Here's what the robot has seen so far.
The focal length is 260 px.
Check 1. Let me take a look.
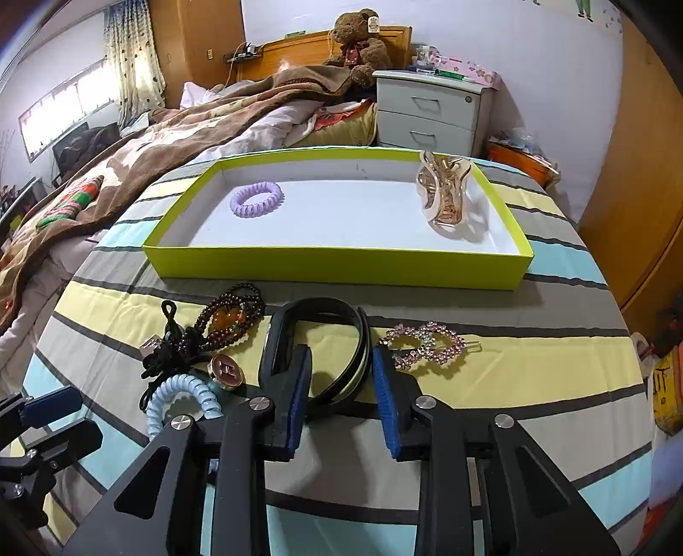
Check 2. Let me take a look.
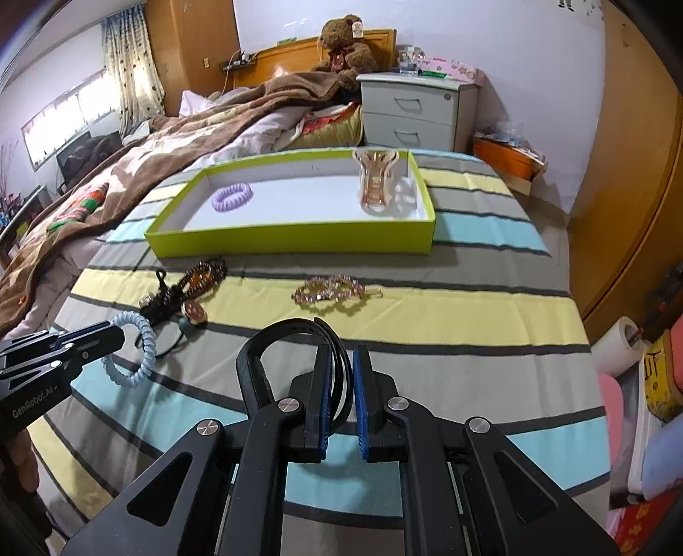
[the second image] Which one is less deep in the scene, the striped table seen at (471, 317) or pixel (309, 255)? the striped table seen at (471, 317)
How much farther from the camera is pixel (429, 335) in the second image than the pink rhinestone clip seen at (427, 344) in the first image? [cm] 2.8 cm
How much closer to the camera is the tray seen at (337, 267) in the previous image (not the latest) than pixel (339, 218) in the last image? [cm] 9.1 cm
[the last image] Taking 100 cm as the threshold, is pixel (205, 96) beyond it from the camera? yes
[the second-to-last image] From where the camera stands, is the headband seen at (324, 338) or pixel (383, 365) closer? pixel (383, 365)
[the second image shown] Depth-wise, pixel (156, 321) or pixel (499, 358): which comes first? pixel (499, 358)
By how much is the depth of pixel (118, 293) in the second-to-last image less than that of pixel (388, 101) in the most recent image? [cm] 62.7 cm
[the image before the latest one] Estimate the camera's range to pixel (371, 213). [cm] 21.4 cm
